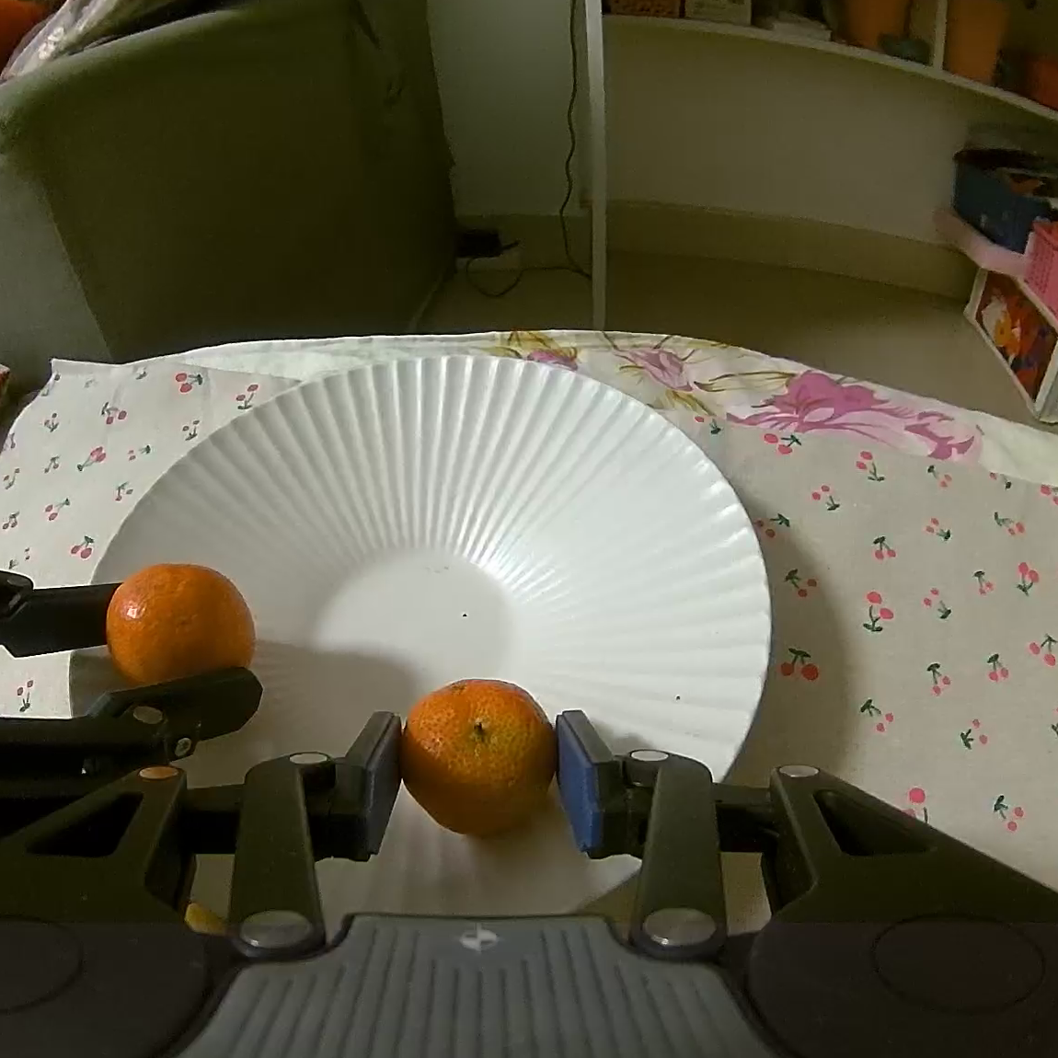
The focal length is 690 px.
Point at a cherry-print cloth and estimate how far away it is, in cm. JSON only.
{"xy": [994, 651], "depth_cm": 20.6}
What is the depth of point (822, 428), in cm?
28.5
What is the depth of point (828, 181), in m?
0.922
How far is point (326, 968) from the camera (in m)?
0.051
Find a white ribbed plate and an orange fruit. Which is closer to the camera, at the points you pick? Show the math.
White ribbed plate: pixel (417, 527), depth ≈ 24.9 cm
Orange fruit: pixel (478, 751), depth ≈ 13.1 cm
Depths: 13.1 < 24.9
Closer to the camera: orange fruit
